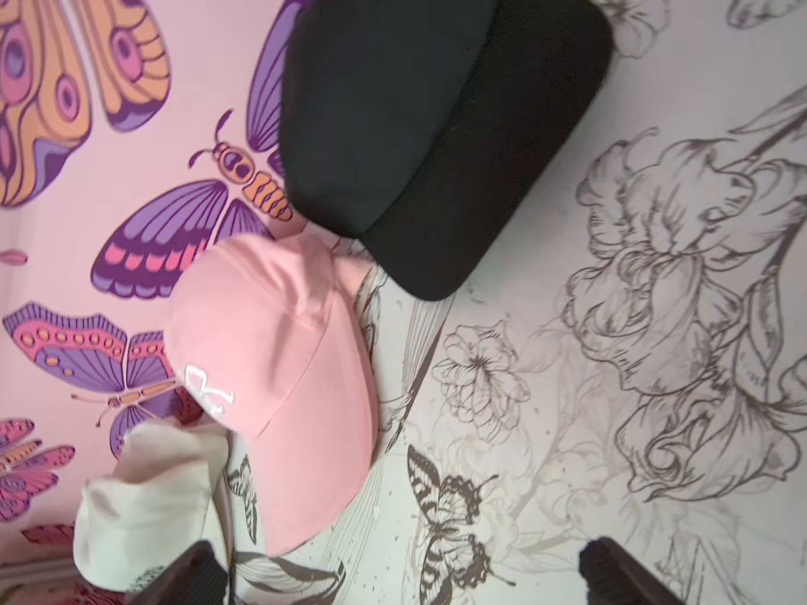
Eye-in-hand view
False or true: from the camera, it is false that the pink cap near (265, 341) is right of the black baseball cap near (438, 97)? true
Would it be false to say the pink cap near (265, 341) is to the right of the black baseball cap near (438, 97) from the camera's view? yes
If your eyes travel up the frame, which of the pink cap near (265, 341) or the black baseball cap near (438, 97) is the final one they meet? the black baseball cap
